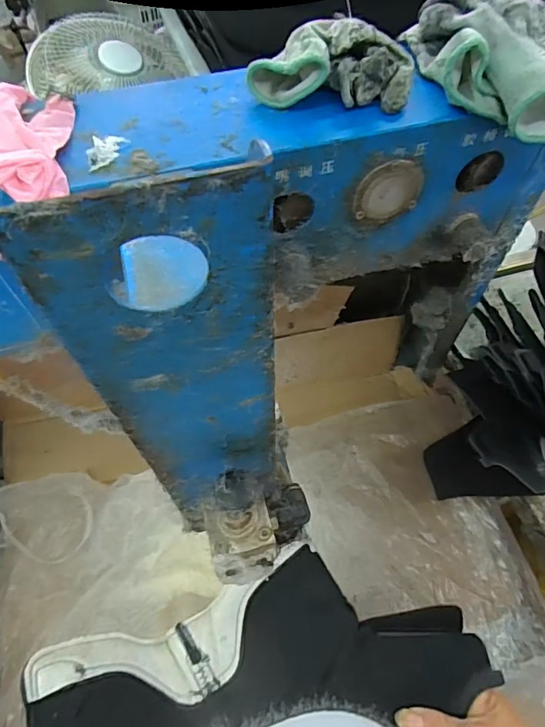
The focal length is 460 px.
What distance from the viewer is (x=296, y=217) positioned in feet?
1.218

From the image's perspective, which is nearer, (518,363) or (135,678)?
(135,678)

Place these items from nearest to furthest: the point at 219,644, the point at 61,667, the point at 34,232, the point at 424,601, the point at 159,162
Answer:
the point at 34,232 < the point at 159,162 < the point at 61,667 < the point at 219,644 < the point at 424,601

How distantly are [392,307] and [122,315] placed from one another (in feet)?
1.916

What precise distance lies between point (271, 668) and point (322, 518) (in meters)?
0.248

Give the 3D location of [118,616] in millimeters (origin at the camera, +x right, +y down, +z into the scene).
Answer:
(-189, 310, 568)

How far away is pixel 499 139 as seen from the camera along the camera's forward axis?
1.169 ft

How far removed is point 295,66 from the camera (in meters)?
0.308

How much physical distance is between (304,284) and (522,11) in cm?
24.6

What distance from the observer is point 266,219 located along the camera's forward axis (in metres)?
0.106

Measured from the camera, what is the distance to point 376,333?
65.7cm

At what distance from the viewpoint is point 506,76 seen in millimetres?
309

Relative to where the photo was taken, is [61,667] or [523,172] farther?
[523,172]

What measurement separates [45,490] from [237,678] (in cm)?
39.2

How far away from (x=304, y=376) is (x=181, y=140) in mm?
411

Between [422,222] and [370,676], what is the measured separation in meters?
0.374

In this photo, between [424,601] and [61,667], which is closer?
[61,667]

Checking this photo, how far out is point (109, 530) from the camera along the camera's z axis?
601 millimetres

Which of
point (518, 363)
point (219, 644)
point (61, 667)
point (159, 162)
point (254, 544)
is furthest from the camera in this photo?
point (518, 363)

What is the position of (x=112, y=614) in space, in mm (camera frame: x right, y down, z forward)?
(-197, 310, 570)

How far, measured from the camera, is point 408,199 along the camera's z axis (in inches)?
14.90

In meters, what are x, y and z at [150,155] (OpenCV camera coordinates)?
(-0.082, -0.139, 0.310)

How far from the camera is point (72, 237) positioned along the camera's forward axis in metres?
0.096
